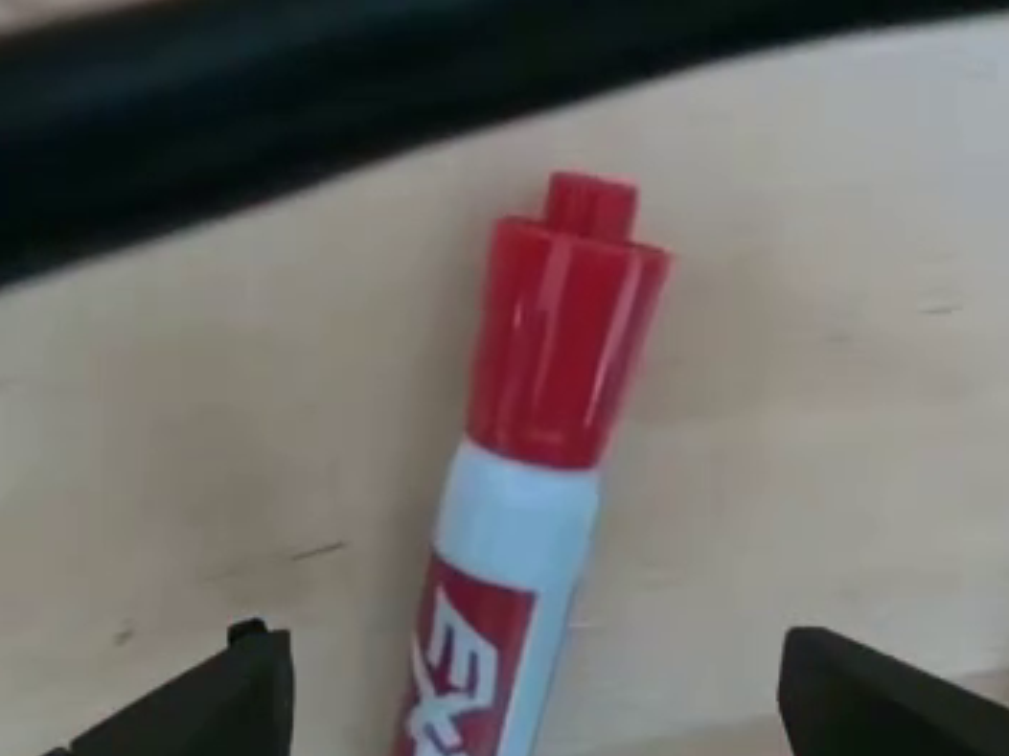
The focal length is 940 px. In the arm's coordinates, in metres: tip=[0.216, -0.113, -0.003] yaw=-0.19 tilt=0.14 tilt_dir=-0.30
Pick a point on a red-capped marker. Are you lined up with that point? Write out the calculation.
Red-capped marker: pixel (493, 636)
Spot straight below the gripper: (549, 677)
Error right in the picture ≈ -0.008 m
Error up in the picture ≈ 0.009 m
Picture right, in the arm's axes = (cos(yaw), sin(yaw)) = (cos(-0.19), sin(-0.19)) = (0.982, -0.189)
Picture up, in the arm's axes = (-sin(yaw), cos(yaw)) = (0.189, 0.982)
Move = error right × picture right + error up × picture up = -0.008 × (0.982, -0.189) + 0.009 × (0.189, 0.982) = (-0.006, 0.010) m
New position = tip + move = (0.216, -0.113) + (-0.006, 0.010) = (0.210, -0.103) m
Distance to move = √((-0.006)² + 0.010²) = 0.012 m
Lined up (within 0.02 m)? 0.012 < 0.02, so yes
